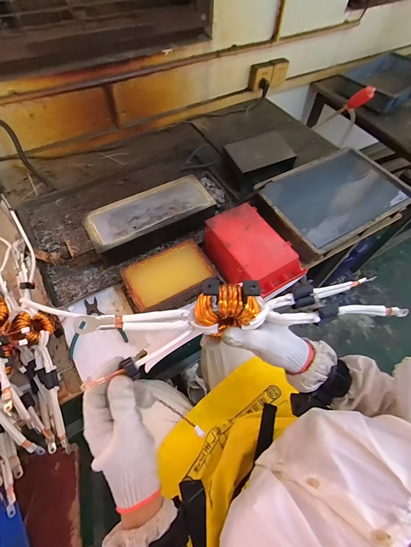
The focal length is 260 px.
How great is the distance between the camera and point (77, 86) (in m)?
0.88

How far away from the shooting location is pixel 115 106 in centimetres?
95.0

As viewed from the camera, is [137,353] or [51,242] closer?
[137,353]

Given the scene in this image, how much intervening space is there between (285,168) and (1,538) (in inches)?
46.23

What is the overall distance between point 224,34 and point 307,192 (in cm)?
87.6

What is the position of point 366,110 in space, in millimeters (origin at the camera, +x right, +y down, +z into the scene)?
(742, -755, 1220)

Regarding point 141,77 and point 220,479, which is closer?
point 220,479

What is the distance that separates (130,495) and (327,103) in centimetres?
170.2

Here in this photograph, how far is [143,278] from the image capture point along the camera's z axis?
0.63 m

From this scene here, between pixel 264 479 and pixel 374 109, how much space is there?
1539mm

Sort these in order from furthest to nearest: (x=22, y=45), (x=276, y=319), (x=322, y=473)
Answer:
1. (x=22, y=45)
2. (x=276, y=319)
3. (x=322, y=473)

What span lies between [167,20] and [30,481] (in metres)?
1.33

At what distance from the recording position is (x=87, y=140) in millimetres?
993

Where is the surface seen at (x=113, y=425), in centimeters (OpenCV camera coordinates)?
(-10.2, 16.9, 29.3)

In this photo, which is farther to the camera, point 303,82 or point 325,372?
point 303,82

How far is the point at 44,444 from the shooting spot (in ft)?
1.66

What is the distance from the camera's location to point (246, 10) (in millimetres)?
945

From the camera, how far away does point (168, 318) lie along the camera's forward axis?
1.084ft

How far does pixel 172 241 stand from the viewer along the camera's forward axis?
2.476 ft

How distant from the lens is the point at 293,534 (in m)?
0.21

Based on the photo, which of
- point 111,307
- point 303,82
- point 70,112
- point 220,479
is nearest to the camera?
point 220,479

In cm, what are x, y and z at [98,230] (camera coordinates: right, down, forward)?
(-27.0, -10.8, 67.0)

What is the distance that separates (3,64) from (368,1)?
1.53 metres
